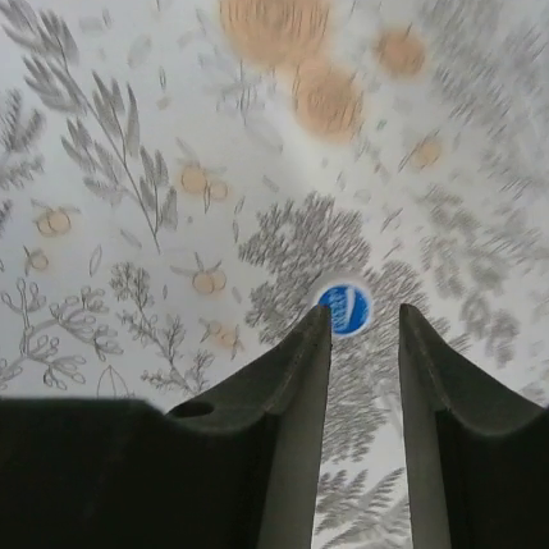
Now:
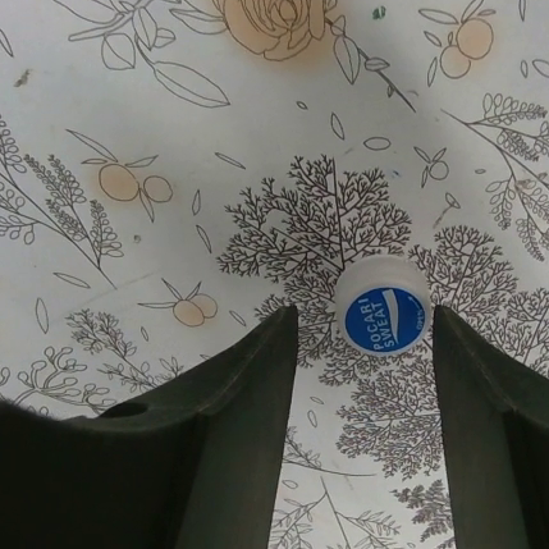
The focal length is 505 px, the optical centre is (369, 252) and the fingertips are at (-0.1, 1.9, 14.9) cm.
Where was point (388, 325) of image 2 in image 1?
[345, 312]
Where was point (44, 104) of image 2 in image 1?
[169, 121]
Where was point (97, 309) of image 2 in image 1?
[139, 264]
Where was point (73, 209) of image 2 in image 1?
[156, 189]
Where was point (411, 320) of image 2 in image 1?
[361, 312]
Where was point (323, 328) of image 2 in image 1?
[294, 315]
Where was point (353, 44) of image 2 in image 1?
[364, 136]
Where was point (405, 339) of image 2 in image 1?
[353, 325]
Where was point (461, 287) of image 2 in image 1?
[393, 304]
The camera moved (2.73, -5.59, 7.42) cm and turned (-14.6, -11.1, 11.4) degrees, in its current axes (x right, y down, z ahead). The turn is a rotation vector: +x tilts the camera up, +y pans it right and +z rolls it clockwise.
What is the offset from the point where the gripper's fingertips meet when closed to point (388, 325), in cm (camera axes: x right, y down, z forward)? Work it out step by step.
In image 1: (345, 312)
Lens distortion: small
Without the rotation = (345, 312) rotated by (14.6, 11.1, -11.4) degrees = (443, 177)
Parallax in y = 177 - 325 = -148 px
Pixels from centre = 177 - 252 = -75 px
Depth = (focal length · move down - pixels from centre · move ahead) / parallax = (505 · (-5.59) - (-75) · 7.42) / (-148) = (-2822.95 - (-556.5)) / (-148) = -2266.45 / (-148) = 15.3 cm
Right of the camera = (x - centre x) · depth / focal length = (388 - 369) · 15.3 / 505 = 0.6 cm
Down from the camera = (y - centre y) · depth / focal length = (325 - 252) · 15.3 / 505 = 2.2 cm
From the fingertips = (right, down, depth) - fingertips = (0.6, 2.2, 15.3) - (-0.1, 1.9, 14.9) = (0.7, 0.3, 0.4) cm
Would closing now pinch that exact spot? yes
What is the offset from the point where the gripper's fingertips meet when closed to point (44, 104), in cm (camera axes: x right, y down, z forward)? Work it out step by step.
In image 1: (169, 121)
Lens distortion: small
Without the rotation = (169, 121) rotated by (14.6, 11.1, -11.4) degrees = (227, 21)
Parallax in x = 227 - 44 = 183 px
Pixels from centre = 227 - 369 = -142 px
Depth = (focal length · move right - pixels from centre · move ahead) / parallax = (505 · 2.73 - (-142) · 7.42) / 183 = (1378.65 - (-1053.64)) / 183 = 2432.29 / 183 = 13.3 cm
Right of the camera ≈ -8.7 cm
Down from the camera ≈ -4.0 cm
From the fingertips = (right, down, depth) - fingertips = (-8.7, -4.0, 13.3) - (-0.1, 1.9, 14.9) = (-8.6, -5.9, -1.6) cm
Would closing now pinch that exact spot? no
